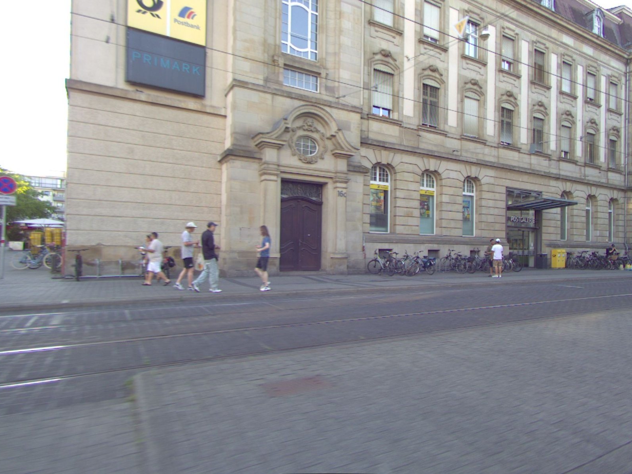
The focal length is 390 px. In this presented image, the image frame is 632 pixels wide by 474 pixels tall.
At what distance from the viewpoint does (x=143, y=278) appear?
12575mm

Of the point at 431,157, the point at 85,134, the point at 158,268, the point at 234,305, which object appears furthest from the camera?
the point at 431,157

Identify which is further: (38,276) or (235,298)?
(38,276)

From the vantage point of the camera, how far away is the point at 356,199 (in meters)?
18.6

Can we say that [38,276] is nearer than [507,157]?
Yes

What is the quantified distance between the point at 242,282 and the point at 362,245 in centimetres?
772

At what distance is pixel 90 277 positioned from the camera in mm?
13599

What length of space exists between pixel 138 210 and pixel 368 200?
35.5 ft

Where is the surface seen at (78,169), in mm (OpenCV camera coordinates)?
(-8693, -2388, 14675)

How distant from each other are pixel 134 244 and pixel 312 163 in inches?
310

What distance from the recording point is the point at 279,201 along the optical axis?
17223mm

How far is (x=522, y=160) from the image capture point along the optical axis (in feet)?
84.4

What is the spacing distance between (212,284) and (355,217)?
961cm

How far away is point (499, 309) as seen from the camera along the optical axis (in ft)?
27.7

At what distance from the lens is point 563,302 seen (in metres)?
9.35

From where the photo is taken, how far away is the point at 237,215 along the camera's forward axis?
16.0 metres

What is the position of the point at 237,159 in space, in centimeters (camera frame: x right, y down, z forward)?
(-318, -302, 1599)

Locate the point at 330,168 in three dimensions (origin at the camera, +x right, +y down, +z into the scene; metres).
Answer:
(0.65, -2.95, 17.40)

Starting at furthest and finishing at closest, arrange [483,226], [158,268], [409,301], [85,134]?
[483,226], [85,134], [158,268], [409,301]

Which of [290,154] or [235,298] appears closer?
[235,298]

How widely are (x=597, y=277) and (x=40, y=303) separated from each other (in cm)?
2107

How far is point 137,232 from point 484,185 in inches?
773

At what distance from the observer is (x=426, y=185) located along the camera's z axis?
22.2m
